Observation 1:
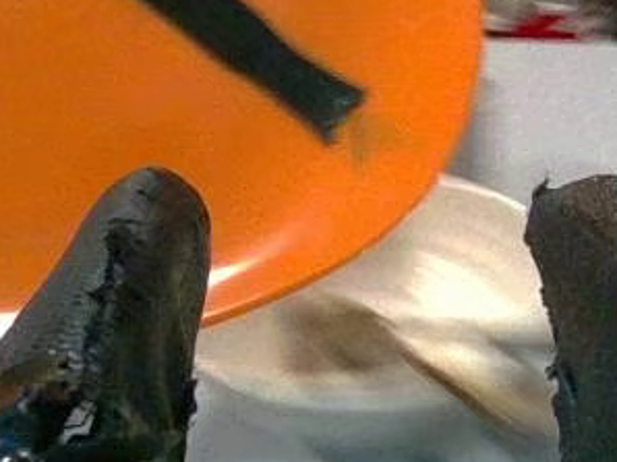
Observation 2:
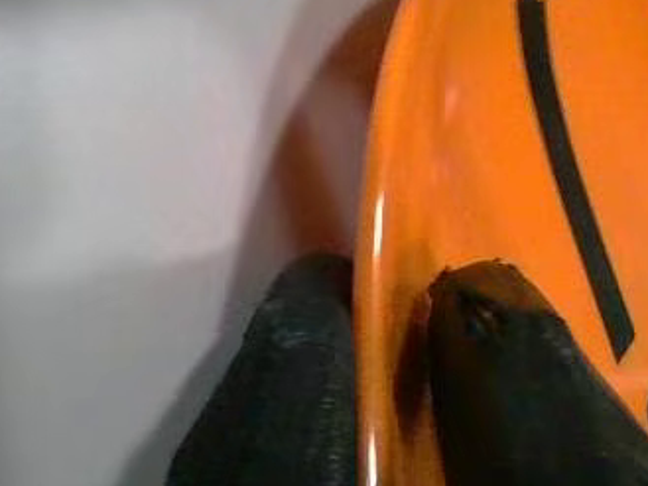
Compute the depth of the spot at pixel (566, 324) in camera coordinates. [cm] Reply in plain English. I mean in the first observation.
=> That's 8.8 cm.
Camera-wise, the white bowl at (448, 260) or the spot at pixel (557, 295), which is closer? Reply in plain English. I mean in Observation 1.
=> Closer: the spot at pixel (557, 295)
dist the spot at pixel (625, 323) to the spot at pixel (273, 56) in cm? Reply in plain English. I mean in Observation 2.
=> Around 10.7 cm, point to point.
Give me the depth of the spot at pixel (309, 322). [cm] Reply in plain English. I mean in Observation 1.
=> Roughly 33.4 cm from the viewpoint.
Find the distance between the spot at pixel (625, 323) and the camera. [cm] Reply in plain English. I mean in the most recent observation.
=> Depth: 17.7 cm.
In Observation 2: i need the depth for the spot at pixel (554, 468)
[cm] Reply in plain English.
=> About 6.5 cm from the camera.
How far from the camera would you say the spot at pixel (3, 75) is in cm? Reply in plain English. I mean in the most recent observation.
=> The camera is 8.2 cm from the spot at pixel (3, 75).
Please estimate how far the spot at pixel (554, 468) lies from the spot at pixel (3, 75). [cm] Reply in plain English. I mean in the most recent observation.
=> Somewhere around 6.5 cm.
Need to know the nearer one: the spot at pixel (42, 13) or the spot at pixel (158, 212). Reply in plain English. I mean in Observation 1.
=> The spot at pixel (158, 212) is nearer.
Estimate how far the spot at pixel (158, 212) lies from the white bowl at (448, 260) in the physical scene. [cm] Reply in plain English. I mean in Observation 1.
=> I get 26.9 cm.
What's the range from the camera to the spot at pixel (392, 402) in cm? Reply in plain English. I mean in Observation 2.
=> Estimated at 7.9 cm.
